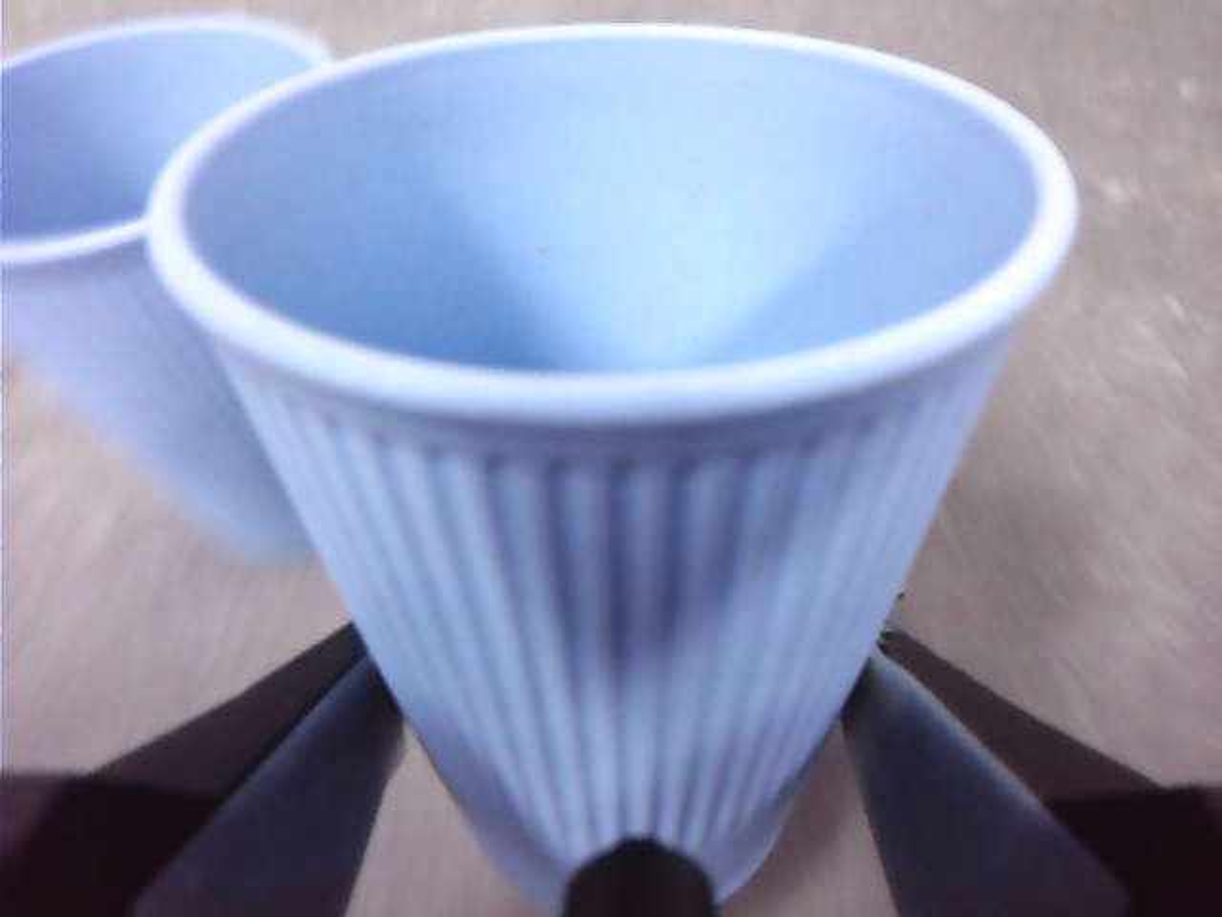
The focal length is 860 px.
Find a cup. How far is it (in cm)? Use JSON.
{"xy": [608, 325], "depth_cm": 11.9}
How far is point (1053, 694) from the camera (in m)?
0.19
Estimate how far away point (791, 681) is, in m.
0.08
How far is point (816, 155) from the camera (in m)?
0.10
